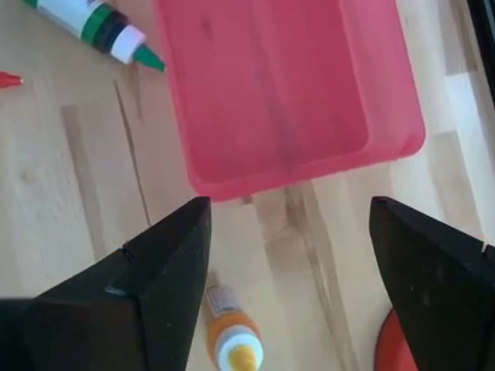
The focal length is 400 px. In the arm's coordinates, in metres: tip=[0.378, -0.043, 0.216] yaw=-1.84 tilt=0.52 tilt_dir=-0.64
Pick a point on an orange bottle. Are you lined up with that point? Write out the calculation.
Orange bottle: pixel (235, 350)
Where the gripper would land: (220, 208)
Gap right in the image ≈ 0.001 m
Gap up in the image ≈ -0.081 m
Image right, in the arm's axes = (cos(yaw), sin(yaw)) = (cos(-1.84), sin(-1.84)) = (-0.266, -0.964)
Image up, in the arm's axes = (-sin(yaw), cos(yaw)) = (0.964, -0.266)
Move = gap right * image right + gap up * image up = 0.001 * (-0.266, -0.964) + (-0.081) * (0.964, -0.266) = (-0.078, 0.021) m
New position = tip + move = (0.378, -0.043) + (-0.078, 0.021) = (0.300, -0.022) m
Length of the move = sqrt((-0.078)^2 + 0.021^2) = 0.081 m
Lined up (within 0.02 m)? 0.081 >= 0.02, so no
